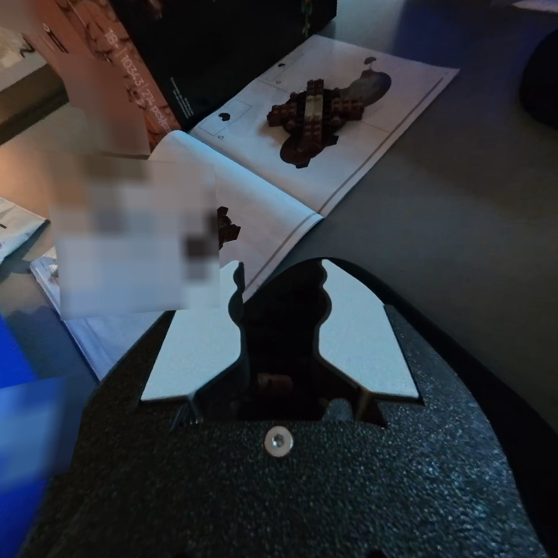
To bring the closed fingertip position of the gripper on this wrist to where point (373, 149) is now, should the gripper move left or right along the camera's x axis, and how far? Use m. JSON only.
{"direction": "right", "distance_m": 0.081}

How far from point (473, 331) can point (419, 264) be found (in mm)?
50

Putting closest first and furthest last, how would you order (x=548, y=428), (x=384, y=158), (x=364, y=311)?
(x=364, y=311)
(x=548, y=428)
(x=384, y=158)

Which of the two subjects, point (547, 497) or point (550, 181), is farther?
point (550, 181)

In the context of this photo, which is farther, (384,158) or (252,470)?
(384,158)

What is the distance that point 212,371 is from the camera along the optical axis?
0.226 feet

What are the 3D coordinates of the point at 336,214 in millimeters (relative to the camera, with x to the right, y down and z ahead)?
(45, -51, 183)

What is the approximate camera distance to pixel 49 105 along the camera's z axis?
1.017ft

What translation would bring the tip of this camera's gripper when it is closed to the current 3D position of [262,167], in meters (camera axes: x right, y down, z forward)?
(-0.015, -0.092, 0.068)

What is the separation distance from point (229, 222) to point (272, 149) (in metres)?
0.086

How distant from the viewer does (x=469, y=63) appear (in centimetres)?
22.0

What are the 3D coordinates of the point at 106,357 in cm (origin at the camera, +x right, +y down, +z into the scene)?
(-12.4, 5.6, 16.8)

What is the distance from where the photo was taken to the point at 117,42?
0.172 meters

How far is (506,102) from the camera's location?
0.196m

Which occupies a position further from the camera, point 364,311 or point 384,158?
point 384,158

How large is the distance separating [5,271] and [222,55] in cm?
28.4

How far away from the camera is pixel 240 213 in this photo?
7.60 inches

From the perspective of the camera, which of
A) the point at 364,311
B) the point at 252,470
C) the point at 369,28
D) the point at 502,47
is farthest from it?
the point at 369,28

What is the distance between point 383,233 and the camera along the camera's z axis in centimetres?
17.1

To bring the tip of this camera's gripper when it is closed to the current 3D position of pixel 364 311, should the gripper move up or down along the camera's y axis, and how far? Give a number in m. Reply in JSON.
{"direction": "down", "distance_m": 0.021}

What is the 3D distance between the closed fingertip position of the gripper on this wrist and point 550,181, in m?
0.201

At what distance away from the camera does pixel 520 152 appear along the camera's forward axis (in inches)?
6.99

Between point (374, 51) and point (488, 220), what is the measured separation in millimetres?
222

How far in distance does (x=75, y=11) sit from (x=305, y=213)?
0.646 ft

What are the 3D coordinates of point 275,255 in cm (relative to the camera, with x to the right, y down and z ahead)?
(-0.3, -1.8, 17.5)

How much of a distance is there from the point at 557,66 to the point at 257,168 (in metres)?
0.253

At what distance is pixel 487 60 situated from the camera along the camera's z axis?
0.217 m
